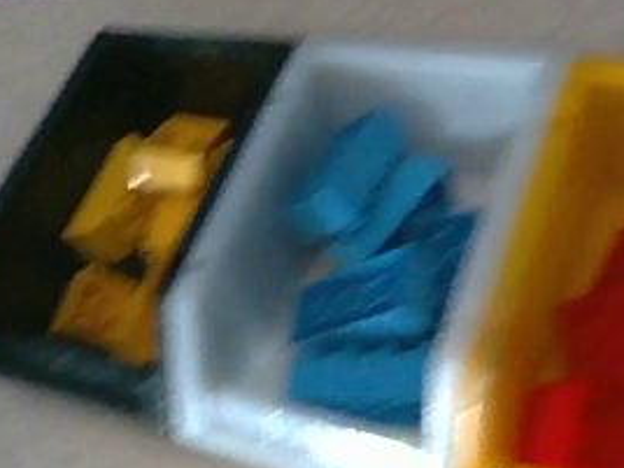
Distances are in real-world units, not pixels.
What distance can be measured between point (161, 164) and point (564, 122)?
20.4cm

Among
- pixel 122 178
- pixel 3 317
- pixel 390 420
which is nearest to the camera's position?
pixel 390 420

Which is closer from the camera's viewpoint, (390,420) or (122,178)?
(390,420)

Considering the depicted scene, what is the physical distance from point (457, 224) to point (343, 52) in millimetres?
91

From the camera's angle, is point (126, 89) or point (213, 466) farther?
point (126, 89)

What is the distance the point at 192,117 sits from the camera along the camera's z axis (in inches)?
18.89

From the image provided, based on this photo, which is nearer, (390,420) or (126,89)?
(390,420)

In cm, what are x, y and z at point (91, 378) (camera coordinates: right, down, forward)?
(-9.7, 6.4, 39.6)

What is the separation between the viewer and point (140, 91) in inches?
19.07

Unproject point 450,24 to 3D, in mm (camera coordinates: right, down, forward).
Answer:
(75, -114, 505)

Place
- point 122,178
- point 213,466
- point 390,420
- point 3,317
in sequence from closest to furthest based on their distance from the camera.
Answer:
1. point 390,420
2. point 213,466
3. point 3,317
4. point 122,178

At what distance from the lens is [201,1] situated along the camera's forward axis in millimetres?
587

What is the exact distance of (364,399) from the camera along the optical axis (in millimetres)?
360

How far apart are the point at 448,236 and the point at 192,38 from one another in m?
0.16

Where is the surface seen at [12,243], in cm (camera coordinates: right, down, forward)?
(-14.3, 0.5, 43.1)

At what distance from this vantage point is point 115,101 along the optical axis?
476 mm

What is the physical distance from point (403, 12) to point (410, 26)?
0.55 inches

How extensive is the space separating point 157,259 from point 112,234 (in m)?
0.03

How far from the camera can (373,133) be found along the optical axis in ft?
1.34

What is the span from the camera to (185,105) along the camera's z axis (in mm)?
479

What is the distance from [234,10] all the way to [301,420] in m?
0.31

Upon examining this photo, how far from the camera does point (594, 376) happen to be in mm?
321

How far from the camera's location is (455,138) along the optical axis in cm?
41.6
